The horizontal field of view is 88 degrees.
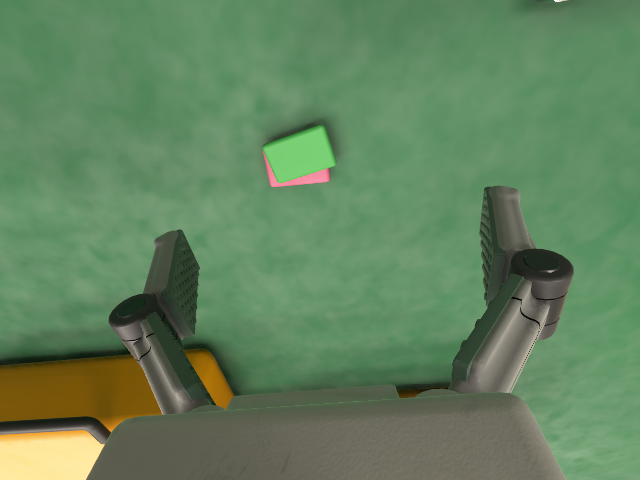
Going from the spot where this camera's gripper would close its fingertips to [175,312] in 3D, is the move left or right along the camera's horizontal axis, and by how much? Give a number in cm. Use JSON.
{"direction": "left", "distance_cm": 5.8}

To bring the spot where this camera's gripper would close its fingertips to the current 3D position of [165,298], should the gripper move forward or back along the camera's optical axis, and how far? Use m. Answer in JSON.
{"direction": "back", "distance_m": 0.039}

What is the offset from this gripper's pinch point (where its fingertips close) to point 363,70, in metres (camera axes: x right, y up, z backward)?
(0.050, 0.206, -0.251)

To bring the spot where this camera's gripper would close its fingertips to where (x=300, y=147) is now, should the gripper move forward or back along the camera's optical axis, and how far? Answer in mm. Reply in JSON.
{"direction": "forward", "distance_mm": 283}

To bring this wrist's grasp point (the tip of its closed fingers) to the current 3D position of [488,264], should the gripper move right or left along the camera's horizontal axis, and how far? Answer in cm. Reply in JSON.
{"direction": "right", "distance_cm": 5.5}

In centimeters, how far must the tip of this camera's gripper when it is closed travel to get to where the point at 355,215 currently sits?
37.0

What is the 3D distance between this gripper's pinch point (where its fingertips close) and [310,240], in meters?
0.395

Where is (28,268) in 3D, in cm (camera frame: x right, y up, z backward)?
(-53.4, -5.2, -60.5)

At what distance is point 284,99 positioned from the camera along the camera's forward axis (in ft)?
1.413

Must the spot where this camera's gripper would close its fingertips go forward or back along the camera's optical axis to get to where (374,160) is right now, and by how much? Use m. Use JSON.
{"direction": "forward", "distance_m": 0.314}

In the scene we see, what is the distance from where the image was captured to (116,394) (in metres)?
0.629

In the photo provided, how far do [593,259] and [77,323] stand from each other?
98.2 centimetres

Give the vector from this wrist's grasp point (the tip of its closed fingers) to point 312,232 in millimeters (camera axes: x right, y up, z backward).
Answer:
(-17, 8, -385)

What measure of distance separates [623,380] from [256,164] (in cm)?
91.3

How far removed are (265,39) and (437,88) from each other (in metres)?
0.220

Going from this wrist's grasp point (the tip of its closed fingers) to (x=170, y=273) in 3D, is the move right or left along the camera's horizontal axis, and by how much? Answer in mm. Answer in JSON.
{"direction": "left", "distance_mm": 63}

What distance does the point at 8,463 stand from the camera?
2.125 feet

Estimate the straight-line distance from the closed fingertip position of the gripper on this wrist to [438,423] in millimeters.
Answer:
112

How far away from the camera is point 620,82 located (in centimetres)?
40.8

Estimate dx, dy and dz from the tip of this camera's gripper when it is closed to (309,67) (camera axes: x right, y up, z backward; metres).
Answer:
(-0.017, 0.209, -0.251)
